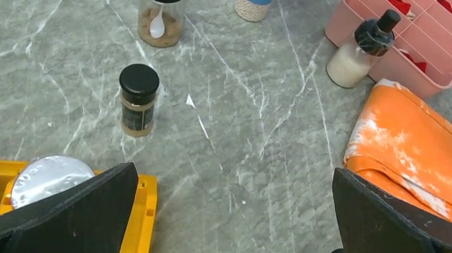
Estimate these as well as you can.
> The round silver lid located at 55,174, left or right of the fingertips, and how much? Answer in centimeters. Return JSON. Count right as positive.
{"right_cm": -13.6}
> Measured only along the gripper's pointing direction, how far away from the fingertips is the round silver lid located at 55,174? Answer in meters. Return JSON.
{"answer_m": 0.055}
